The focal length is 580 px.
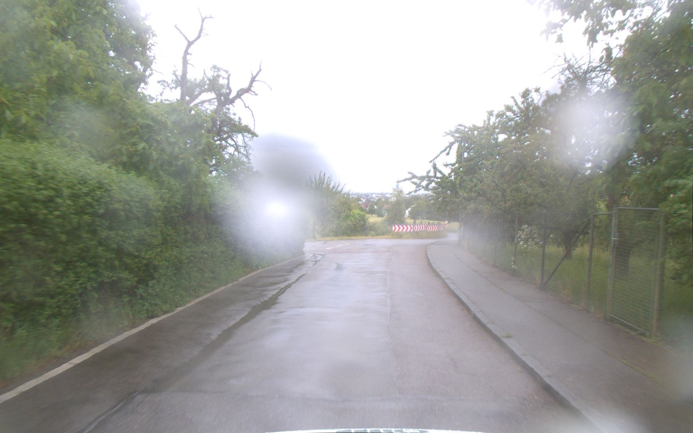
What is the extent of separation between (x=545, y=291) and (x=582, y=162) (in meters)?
2.79

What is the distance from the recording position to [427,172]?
33.5 metres

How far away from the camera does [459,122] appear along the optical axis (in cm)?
3130

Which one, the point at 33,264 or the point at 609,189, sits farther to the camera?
the point at 609,189

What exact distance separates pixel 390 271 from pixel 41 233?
11.7 m

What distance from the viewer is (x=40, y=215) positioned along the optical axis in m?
5.41

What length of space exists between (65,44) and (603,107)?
9033 mm

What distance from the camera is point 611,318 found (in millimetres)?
8320

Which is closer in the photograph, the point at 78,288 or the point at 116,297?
the point at 78,288

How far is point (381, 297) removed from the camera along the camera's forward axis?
36.2 feet

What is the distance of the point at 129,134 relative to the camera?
8.28 metres

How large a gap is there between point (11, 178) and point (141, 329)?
9.47ft

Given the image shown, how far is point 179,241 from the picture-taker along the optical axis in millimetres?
9112

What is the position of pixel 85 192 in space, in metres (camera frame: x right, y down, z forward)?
(-2.75, -0.20, 5.99)

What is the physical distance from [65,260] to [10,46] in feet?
10.8

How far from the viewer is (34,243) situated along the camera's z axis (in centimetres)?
541

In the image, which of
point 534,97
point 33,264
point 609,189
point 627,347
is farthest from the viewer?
point 534,97

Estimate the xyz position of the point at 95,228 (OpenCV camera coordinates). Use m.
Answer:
(-2.85, 0.16, 6.46)

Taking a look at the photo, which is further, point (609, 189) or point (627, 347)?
point (609, 189)

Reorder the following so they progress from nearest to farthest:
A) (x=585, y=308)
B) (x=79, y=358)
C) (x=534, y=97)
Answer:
(x=79, y=358) < (x=585, y=308) < (x=534, y=97)

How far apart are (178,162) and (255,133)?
38.6 feet

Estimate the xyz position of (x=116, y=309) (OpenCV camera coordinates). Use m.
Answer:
(-2.93, 1.14, 7.22)

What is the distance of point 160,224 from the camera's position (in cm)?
813
